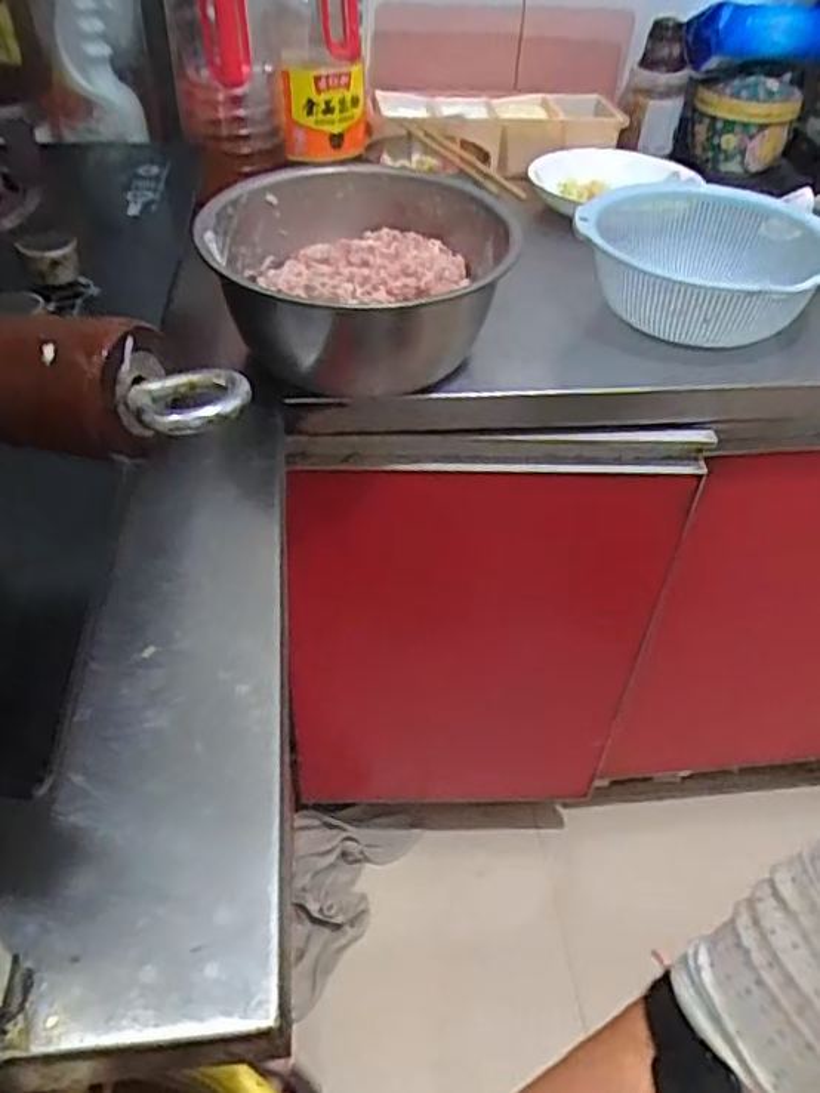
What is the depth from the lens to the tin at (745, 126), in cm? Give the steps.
Opposite edges: (689, 125), (796, 125)
Physical span across the view ≈ 13.4 cm
Apparent span = 796 - 689 = 107 px
Focal length ≈ 840 px
Depth = focal length × physical span / apparent span = 840 × 13.4 / 107 = 105.2 cm
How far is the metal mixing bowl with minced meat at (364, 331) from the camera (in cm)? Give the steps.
Opposite edges: (194, 242), (522, 242)
Physical span across the view ≈ 27.5 cm
Apparent span = 522 - 194 = 328 px
Depth = focal length × physical span / apparent span = 840 × 27.5 / 328 = 70.4 cm
